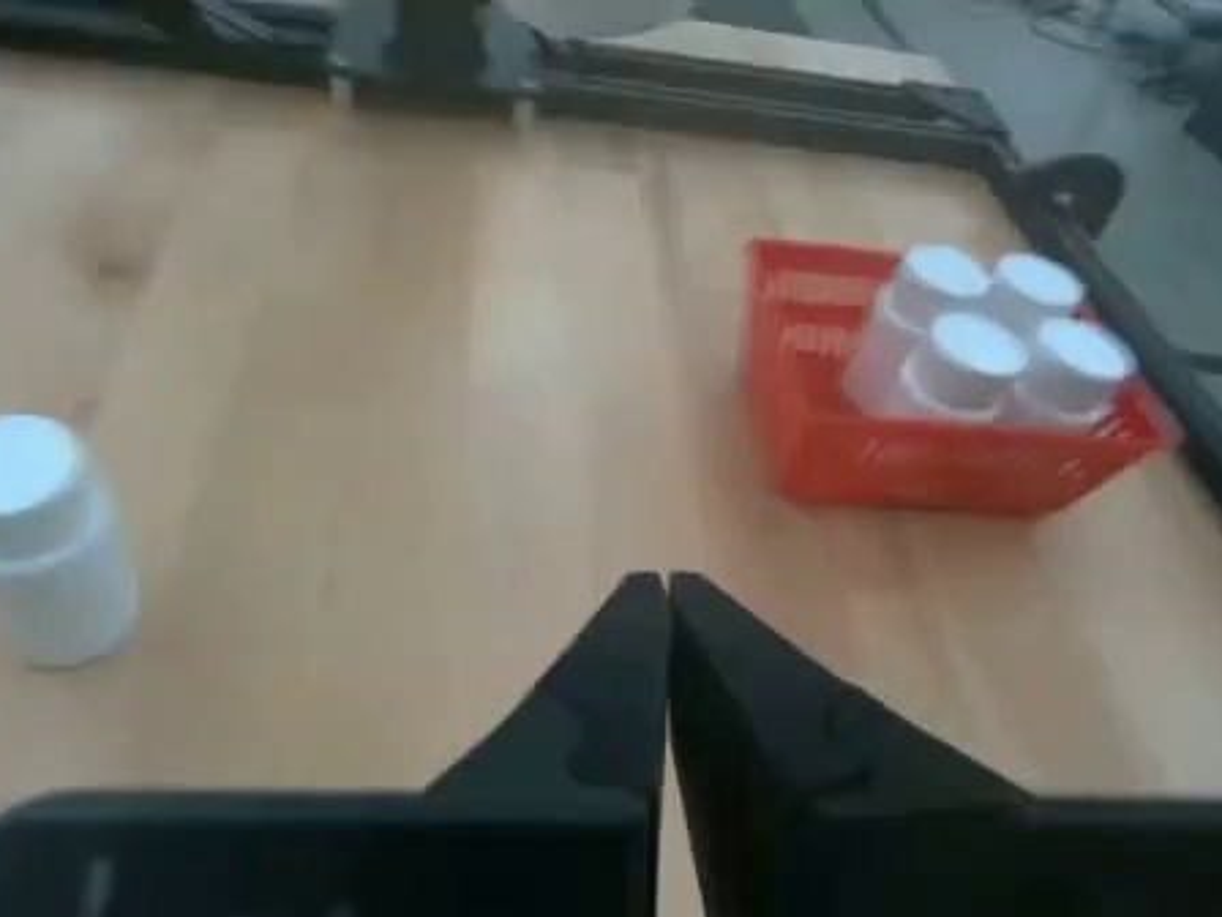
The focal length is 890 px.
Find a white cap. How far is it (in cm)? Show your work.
Location: (6, 473)
Endpoints: (6, 416), (6, 558)
Size in pixels = 558 − 416 = 142 px
True size ≈ 3.9 cm
Distance = focal length × true size ÷ size in pixels = 890 × 3.9 ÷ 142 = 24.4 cm
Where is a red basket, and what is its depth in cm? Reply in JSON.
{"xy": [846, 459], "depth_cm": 33.5}
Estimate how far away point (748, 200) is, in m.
0.525
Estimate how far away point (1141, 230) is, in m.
2.611
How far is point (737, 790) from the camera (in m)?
0.074
